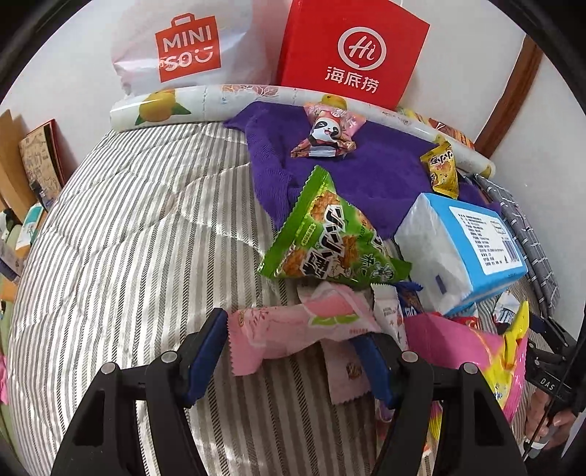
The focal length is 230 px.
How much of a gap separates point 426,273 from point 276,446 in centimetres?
15.8

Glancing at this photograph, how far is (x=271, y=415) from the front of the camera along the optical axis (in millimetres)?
98

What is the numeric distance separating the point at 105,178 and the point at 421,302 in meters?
0.337

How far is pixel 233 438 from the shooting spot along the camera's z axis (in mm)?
86

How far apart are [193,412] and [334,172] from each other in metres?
0.246

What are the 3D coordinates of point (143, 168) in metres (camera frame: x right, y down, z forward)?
(-0.158, -0.094, 0.196)

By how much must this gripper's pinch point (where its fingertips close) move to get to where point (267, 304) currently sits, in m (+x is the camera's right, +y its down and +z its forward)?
(-0.013, -0.003, 0.008)

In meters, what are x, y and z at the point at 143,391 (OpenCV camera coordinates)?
(-0.053, 0.050, 0.058)

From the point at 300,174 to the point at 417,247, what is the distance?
5.18 inches

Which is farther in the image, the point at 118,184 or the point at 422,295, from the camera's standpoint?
the point at 118,184

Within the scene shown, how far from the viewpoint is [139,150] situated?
214mm

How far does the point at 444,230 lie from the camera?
131mm

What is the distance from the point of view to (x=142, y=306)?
0.120m

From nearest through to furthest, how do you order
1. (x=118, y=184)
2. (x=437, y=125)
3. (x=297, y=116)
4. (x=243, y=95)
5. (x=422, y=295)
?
(x=422, y=295) → (x=118, y=184) → (x=243, y=95) → (x=297, y=116) → (x=437, y=125)

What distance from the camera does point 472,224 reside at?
0.140 m

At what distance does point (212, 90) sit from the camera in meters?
0.229

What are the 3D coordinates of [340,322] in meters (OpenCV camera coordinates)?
(0.023, 0.030, 0.093)

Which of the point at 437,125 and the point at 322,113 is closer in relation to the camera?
the point at 322,113

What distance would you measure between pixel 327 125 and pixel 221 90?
0.155m

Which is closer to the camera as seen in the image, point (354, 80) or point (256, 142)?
point (256, 142)

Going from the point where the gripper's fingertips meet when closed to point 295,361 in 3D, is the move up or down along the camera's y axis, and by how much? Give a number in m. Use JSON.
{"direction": "down", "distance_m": 0.026}

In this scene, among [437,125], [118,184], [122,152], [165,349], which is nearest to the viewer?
[165,349]

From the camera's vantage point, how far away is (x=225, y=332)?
10.3 centimetres

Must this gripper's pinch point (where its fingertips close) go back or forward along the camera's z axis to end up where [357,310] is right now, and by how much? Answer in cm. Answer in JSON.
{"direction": "back", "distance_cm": 3.4}

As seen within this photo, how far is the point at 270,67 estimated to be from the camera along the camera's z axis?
0.910 feet

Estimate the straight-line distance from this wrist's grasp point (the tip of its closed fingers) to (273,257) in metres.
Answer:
0.034

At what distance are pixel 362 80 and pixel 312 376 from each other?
0.417m
